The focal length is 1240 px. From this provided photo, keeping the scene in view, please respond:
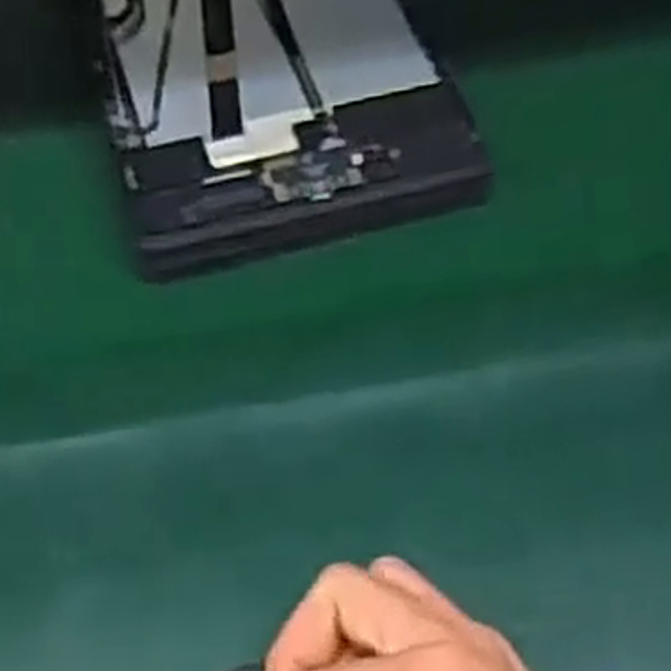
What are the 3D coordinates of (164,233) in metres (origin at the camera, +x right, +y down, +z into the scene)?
(-0.070, -0.042, 0.503)

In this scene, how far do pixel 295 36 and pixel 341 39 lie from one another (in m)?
0.02

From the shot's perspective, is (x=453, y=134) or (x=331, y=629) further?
(x=453, y=134)

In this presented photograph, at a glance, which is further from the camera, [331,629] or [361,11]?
[361,11]

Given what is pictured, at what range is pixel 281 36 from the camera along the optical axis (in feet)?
1.82

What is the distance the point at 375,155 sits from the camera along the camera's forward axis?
1.709ft

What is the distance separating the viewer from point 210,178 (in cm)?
51.4

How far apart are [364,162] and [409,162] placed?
1.8cm

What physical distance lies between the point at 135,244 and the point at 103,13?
123mm

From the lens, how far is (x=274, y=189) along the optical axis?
1.677 feet

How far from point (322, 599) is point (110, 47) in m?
0.28

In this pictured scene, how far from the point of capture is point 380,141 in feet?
1.72

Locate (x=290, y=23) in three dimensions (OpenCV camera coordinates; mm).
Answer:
(-20, -141, 557)

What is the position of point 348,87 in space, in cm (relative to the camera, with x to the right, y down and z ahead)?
(0.6, -10.8, 54.1)

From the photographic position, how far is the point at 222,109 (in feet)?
1.75

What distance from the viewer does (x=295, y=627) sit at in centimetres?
39.9

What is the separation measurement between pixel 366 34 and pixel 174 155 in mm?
107

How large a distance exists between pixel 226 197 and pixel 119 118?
0.06 metres

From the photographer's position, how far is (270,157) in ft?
1.70

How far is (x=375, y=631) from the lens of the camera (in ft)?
1.27
